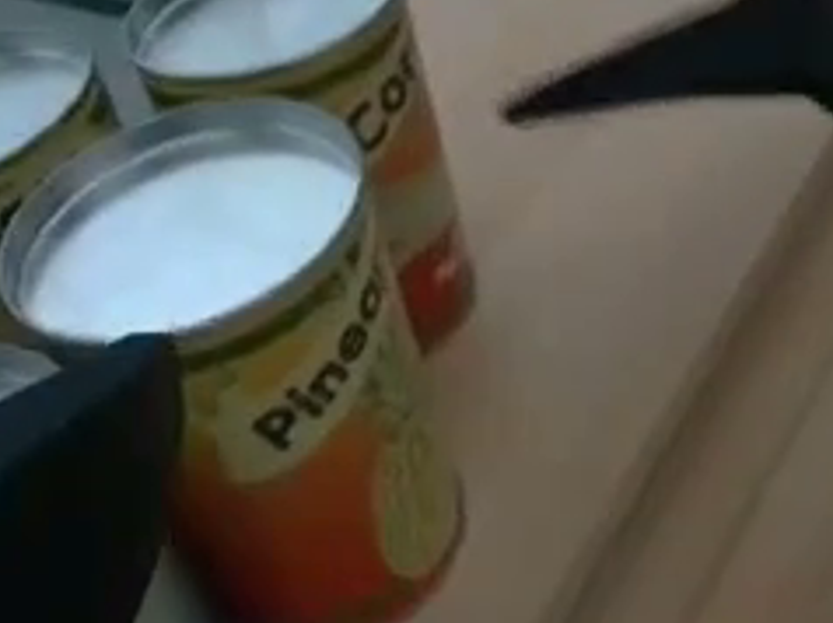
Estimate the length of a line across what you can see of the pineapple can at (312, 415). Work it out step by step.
Real size ~ 11.5 cm
Edges: (120, 130), (429, 589)
Apparent size = sqrt((429 - 120)**2 + (589 - 130)**2) = 553 px
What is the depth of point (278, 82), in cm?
24.1
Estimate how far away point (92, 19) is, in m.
2.405
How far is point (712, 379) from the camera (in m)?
0.335
